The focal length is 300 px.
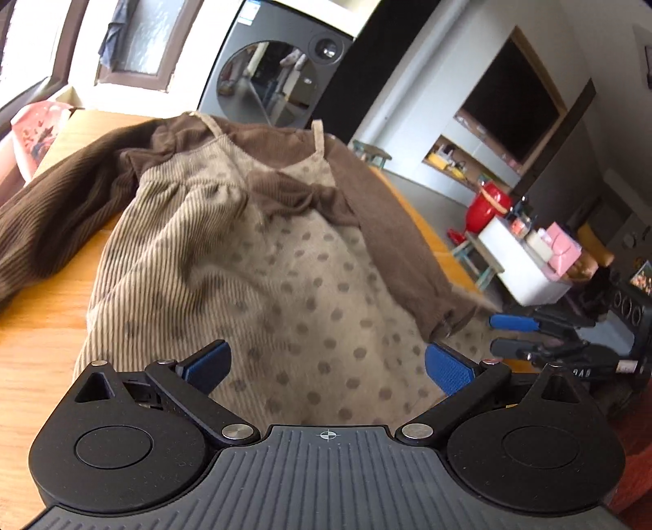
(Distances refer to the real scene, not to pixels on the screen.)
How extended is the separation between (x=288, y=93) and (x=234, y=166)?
134.8 cm

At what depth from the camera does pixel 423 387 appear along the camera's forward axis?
0.209m

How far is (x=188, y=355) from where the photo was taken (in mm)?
158

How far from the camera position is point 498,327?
0.301 metres

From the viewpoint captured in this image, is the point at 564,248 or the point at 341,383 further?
the point at 564,248

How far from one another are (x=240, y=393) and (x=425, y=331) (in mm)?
163

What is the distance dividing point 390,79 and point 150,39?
1.507 meters

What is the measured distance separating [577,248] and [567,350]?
7.128 feet

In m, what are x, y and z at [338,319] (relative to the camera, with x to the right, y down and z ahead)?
(0.009, 0.035, 0.220)

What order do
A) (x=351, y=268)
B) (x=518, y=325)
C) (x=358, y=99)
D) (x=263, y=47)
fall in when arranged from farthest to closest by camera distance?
(x=358, y=99) → (x=263, y=47) → (x=518, y=325) → (x=351, y=268)

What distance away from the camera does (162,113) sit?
49.44 inches

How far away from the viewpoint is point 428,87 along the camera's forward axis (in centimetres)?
197.1

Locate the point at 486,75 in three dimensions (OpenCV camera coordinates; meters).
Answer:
(1.394, -1.701, 1.991)

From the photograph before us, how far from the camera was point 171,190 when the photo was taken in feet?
0.744

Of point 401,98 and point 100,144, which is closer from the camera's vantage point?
point 100,144

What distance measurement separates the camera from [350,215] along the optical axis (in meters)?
0.327

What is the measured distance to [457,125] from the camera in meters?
2.369

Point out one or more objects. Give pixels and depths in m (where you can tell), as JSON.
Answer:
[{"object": "red pot", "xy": [488, 204], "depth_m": 1.772}, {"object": "washing machine", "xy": [268, 82], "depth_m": 1.286}, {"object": "tan polka-dot corduroy dress", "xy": [261, 261], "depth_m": 0.248}, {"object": "wooden table", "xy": [36, 350]}]
